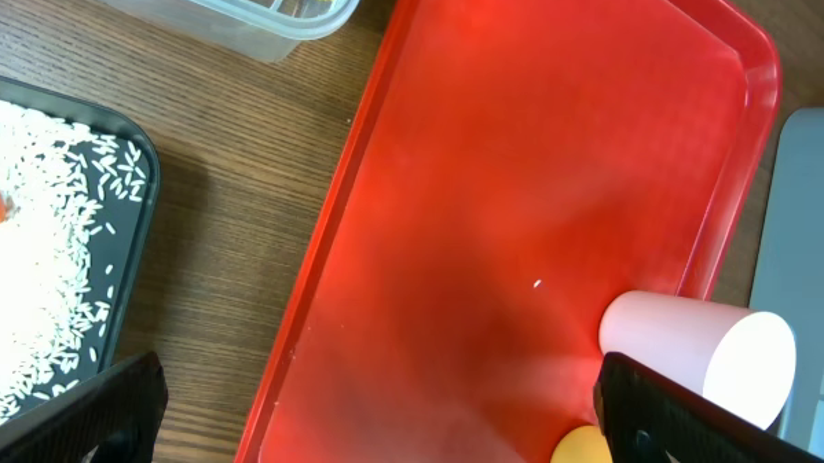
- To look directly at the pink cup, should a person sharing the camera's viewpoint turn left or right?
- Right
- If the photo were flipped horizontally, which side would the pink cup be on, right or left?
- Left
